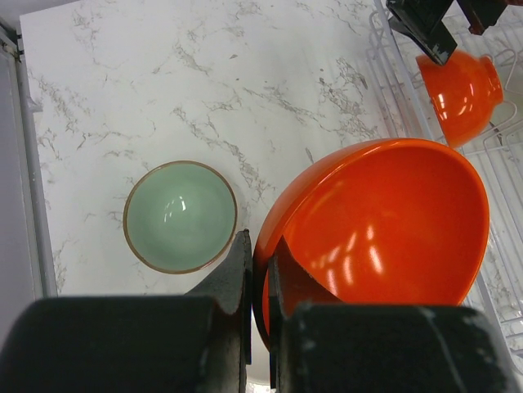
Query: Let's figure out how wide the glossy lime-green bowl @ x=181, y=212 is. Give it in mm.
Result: About 118 mm, judging by the image.
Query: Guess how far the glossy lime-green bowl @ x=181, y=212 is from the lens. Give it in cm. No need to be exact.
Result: 37 cm from the camera.
